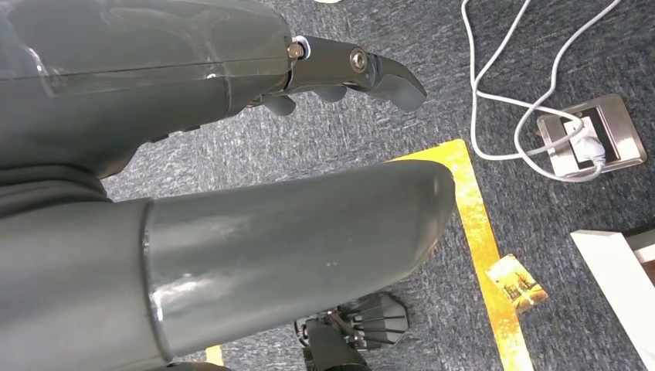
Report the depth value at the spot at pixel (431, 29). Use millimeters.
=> 693 millimeters
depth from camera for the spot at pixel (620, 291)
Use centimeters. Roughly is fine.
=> 47 centimeters
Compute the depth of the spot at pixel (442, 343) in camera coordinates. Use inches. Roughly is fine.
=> 25 inches
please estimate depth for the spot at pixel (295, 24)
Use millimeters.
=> 847 millimeters
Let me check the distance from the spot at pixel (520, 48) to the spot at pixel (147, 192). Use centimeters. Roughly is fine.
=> 103 centimeters
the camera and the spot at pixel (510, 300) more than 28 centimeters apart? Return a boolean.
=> True
